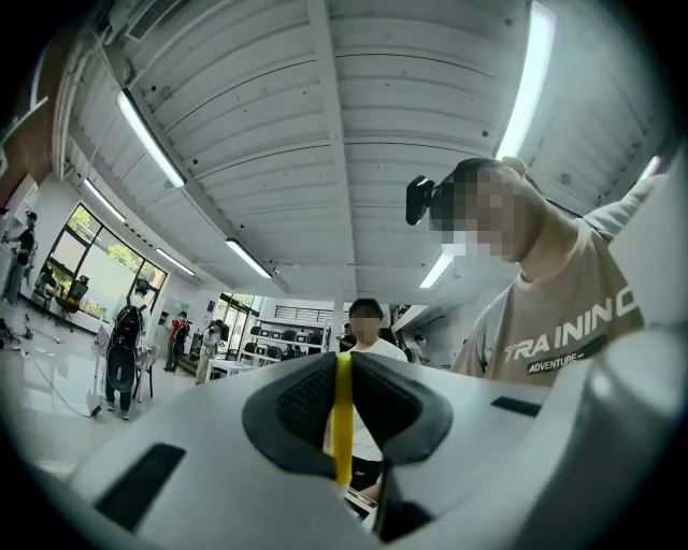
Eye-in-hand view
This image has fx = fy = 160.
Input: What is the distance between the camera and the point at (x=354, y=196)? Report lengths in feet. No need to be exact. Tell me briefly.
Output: Relative to the camera, the point at (x=354, y=196) sits at a depth of 6ft.
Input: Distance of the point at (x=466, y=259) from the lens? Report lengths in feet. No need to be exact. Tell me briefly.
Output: The point at (x=466, y=259) appears at a camera distance of 8ft.
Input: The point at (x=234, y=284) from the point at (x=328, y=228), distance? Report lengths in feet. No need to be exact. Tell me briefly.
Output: Taking depth into account, the point at (x=234, y=284) and the point at (x=328, y=228) are 13ft apart.
